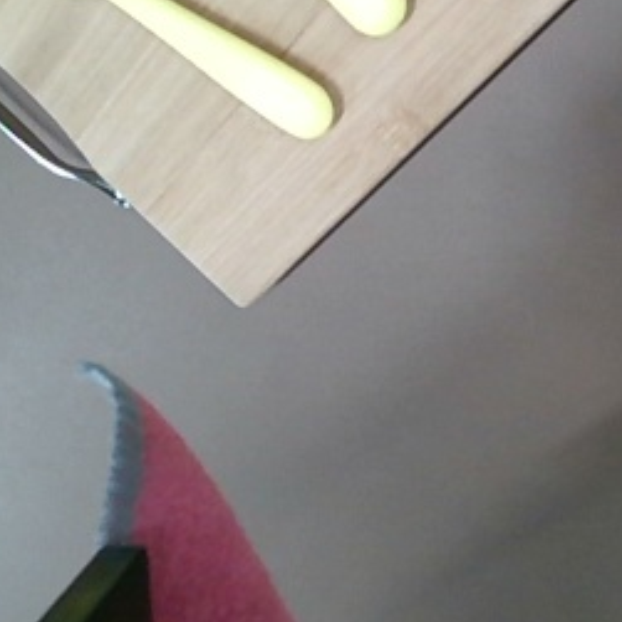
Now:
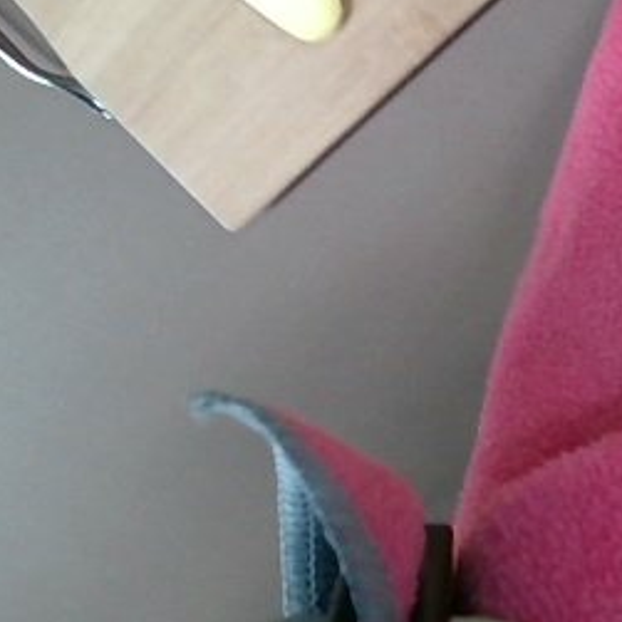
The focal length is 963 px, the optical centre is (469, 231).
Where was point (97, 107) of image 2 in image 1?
[117, 198]
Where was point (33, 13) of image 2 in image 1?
[59, 116]
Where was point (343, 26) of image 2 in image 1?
[335, 124]
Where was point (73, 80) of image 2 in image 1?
[94, 174]
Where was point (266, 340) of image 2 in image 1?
[277, 404]
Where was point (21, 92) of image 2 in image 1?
[47, 184]
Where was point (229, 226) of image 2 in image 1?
[240, 303]
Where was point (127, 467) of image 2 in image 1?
hidden
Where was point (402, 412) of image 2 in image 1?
[405, 468]
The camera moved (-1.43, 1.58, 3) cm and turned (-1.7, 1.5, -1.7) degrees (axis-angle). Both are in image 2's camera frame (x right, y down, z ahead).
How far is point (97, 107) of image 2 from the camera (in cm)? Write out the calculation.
Match in image 1: (117, 198)
Lens distortion: small
Corrected for the turn = (117, 198) rotated by (1.7, -1.5, 1.7) degrees = (89, 158)
Disparity in y = 158 − 107 = 51 px
Pixels from centre = 158 − 231 = -73 px
Depth = (focal length × move down − pixels from centre × move ahead) / disparity = (963 × 1.58 − (-73) × 3) / 51 = (1521.54 − (-219)) / 51 = 1740.54 / 51 = 34.1 cm
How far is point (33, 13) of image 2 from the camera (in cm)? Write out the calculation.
Match in image 1: (59, 116)
Lens distortion: small
Corrected for the turn = (59, 116) rotated by (1.7, -1.5, 1.7) degrees = (31, 73)
Disparity in y = 73 − 13 = 60 px
Pixels from centre = 73 − 231 = -158 px
Depth = (focal length × move down − pixels from centre × move ahead) / disparity = (963 × 1.58 − (-158) × 3) / 60 = (1521.54 − (-474)) / 60 = 1995.54 / 60 = 33.3 cm
